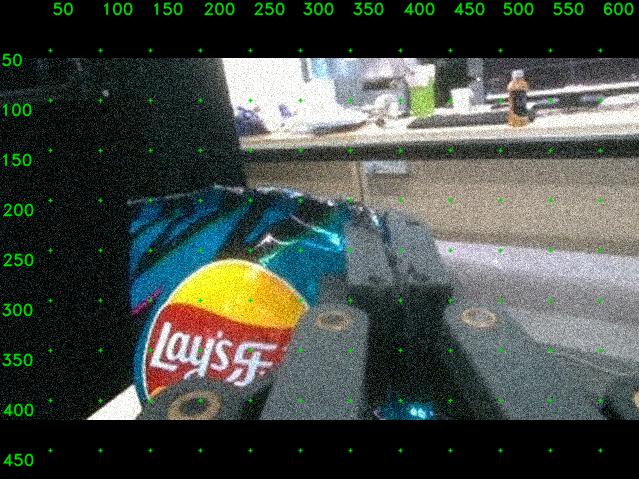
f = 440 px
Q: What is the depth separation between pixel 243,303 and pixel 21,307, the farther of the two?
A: Around 3.5 feet
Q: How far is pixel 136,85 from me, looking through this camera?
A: Around 4.3 feet
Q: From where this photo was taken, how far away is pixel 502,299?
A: Around 5.7 feet
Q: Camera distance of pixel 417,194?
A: Around 5.1 feet
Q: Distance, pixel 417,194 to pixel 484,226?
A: Around 0.8 feet
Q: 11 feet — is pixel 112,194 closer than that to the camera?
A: Yes
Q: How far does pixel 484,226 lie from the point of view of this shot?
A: Around 4.9 feet
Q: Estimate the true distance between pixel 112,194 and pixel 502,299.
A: Around 4.8 feet
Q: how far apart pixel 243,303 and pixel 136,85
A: Around 4.5 feet
